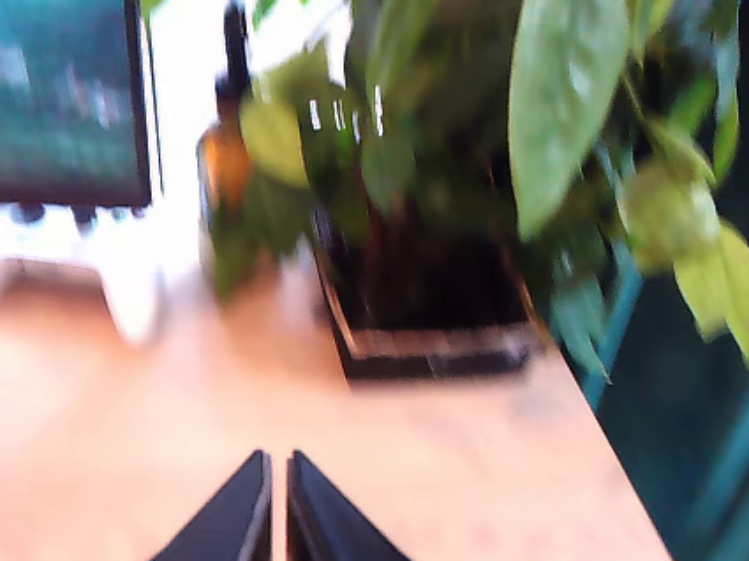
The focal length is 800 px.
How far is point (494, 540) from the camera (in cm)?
42.7
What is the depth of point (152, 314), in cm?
54.1
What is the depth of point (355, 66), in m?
0.399
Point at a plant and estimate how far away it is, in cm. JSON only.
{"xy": [519, 90], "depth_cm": 31.0}
